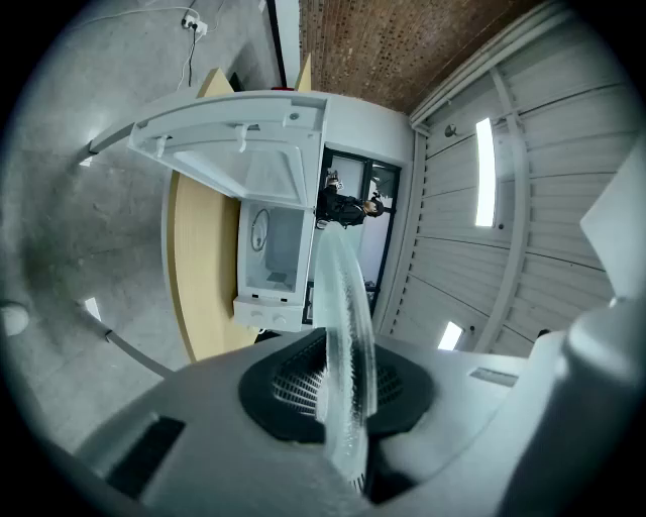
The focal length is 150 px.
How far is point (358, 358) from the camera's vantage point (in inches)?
3.15

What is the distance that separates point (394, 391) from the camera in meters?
0.055

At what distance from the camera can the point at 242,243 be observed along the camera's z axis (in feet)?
1.488

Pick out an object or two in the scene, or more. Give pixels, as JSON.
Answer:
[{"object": "plate", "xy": [343, 303]}]

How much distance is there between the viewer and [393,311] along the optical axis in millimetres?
2929

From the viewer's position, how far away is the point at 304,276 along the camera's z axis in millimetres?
487

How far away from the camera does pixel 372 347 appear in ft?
0.257

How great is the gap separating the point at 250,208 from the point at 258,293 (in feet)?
0.910

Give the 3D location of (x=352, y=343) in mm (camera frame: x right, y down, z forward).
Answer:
(17, 53, 85)

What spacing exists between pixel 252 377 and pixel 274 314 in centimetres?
46.0

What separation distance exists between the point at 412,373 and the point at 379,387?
1.07 inches

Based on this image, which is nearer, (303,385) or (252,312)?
(303,385)

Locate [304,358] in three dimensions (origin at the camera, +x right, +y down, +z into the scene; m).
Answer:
(-0.012, 0.061, 0.080)

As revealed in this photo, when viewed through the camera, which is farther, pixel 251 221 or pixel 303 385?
pixel 251 221

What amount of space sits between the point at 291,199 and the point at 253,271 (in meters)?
0.320

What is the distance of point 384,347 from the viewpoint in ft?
0.239

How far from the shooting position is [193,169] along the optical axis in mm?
177
